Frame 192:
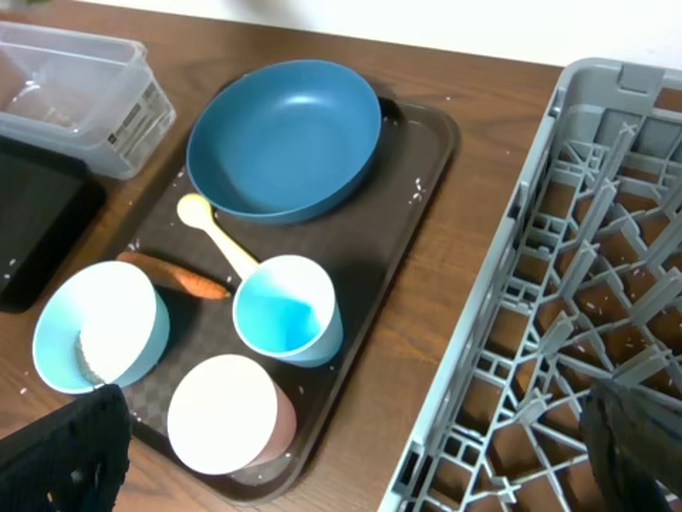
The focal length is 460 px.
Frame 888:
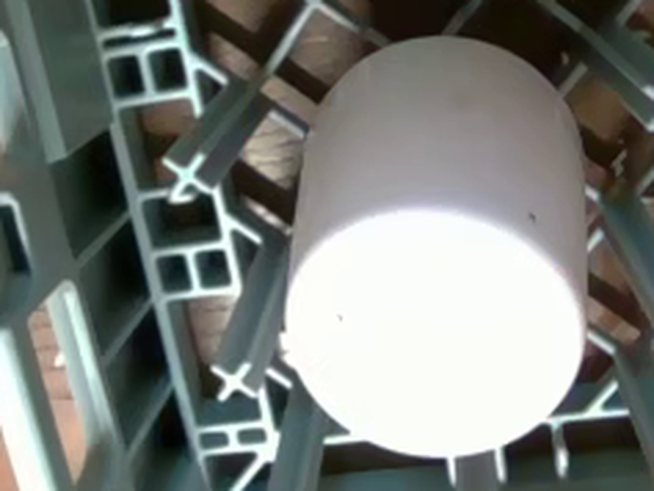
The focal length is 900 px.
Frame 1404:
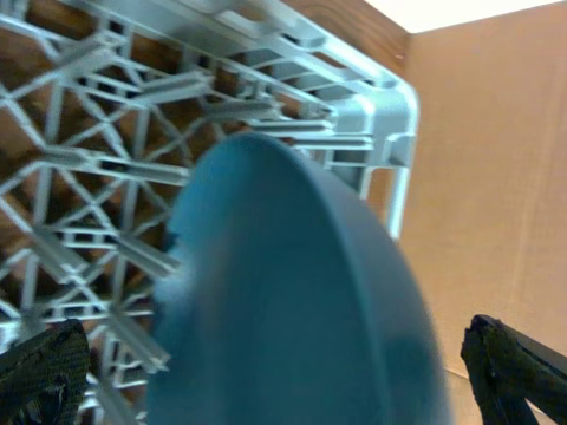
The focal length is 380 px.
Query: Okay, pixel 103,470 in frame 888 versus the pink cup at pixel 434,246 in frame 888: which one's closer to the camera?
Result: the pink cup at pixel 434,246 in frame 888
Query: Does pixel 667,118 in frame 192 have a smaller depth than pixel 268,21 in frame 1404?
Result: no
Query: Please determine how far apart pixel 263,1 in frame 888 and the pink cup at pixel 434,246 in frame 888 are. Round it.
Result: approx. 14 cm
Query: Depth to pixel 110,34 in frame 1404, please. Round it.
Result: approx. 24 cm
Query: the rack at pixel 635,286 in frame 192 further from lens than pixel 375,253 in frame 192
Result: no
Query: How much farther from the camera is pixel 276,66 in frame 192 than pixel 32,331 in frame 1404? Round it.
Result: 27 cm
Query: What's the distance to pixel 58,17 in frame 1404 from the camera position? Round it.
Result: approx. 22 cm
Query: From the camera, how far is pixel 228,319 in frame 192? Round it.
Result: approx. 43 cm
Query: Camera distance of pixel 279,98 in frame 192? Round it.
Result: approx. 52 cm
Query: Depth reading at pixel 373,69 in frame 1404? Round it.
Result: approx. 31 cm
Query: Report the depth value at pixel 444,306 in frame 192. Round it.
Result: approx. 40 cm
